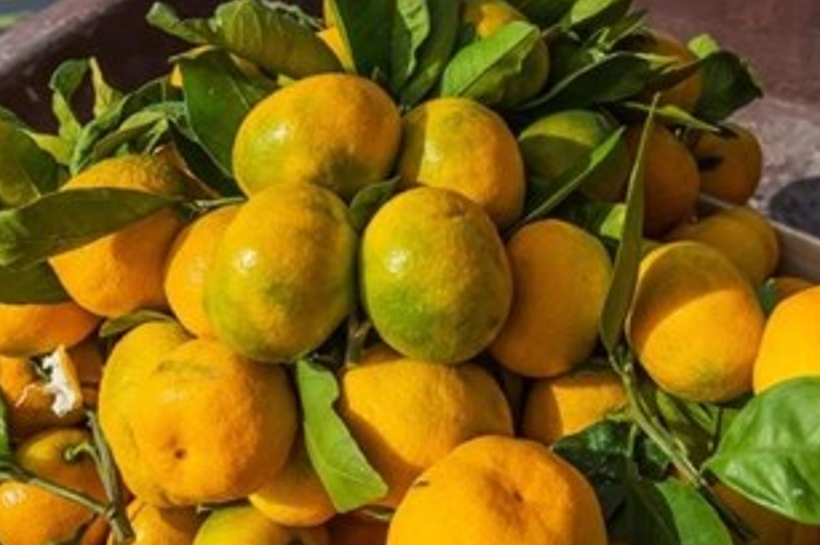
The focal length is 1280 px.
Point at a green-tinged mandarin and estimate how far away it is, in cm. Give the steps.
Pixel: (281, 273)
Edges: (244, 356), (321, 188)
Span in the image = sqrt((321 - 244)**2 + (356 - 188)**2) = 185 px
Actual span ~ 6.0 cm
Distance = focal length * actual span / span in the image = 1280 * 6.0 / 185 = 41.5 cm
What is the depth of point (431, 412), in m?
0.427
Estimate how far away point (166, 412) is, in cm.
41.1
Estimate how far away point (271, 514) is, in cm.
44.1
